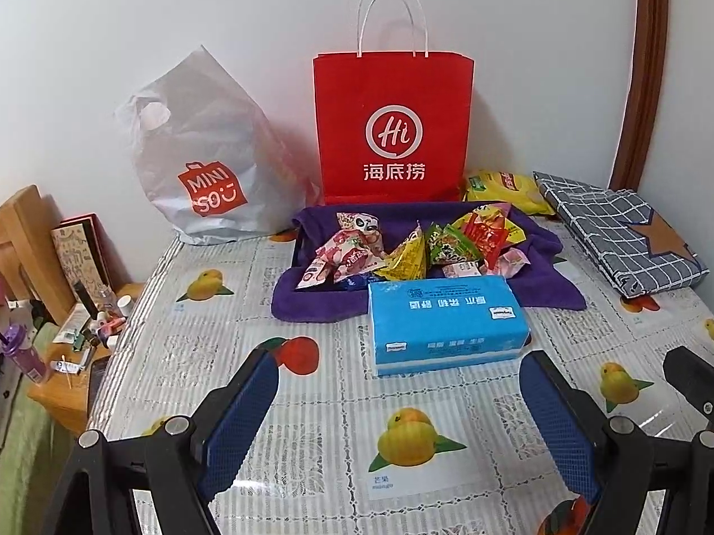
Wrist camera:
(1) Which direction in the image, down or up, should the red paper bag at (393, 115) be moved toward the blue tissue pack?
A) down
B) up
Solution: A
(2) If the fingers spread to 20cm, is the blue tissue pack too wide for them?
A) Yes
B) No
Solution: B
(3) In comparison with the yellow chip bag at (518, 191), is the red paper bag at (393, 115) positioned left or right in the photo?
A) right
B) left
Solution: B
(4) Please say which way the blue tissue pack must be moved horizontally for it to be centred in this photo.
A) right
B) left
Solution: B
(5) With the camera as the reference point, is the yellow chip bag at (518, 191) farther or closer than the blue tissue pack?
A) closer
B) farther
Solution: B
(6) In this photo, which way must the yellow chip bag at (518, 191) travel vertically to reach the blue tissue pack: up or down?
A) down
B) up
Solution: A
